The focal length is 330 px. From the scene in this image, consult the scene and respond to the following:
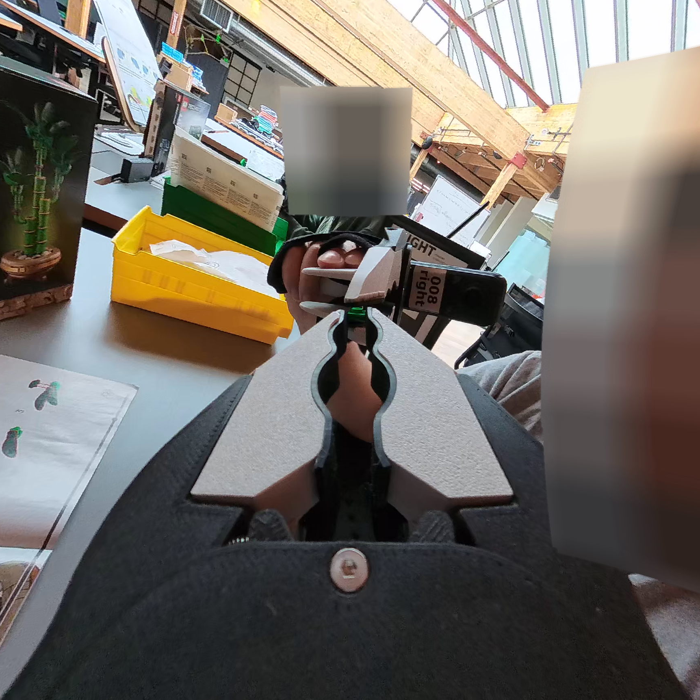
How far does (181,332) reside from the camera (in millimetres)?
543

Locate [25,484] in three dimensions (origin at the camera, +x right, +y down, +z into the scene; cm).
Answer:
(-26.8, 11.1, 28.4)

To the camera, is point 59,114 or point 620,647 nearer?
point 620,647

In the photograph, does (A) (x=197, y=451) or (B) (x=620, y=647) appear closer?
(B) (x=620, y=647)

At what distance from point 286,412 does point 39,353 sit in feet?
1.503

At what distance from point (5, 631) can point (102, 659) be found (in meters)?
0.290

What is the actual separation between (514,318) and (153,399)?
72.83 inches

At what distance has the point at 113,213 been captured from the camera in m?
0.715

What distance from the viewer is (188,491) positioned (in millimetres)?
67

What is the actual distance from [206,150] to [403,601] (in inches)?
35.43

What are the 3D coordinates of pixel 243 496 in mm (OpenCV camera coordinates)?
(-21, 29, 66)

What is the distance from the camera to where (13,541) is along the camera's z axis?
254 mm

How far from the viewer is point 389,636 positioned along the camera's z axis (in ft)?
0.146

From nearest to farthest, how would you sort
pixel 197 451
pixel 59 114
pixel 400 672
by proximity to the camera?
1. pixel 400 672
2. pixel 197 451
3. pixel 59 114

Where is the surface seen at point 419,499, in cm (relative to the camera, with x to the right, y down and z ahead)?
(1.5, 3.0, 6.7)

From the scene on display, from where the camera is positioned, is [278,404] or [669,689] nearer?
[669,689]

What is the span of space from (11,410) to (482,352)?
209.8 centimetres

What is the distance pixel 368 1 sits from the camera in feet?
15.393

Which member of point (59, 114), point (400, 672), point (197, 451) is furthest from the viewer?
point (59, 114)

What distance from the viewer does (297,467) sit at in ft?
0.231

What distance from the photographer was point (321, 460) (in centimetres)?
7.2

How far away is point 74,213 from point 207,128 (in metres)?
2.132

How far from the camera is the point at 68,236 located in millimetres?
425
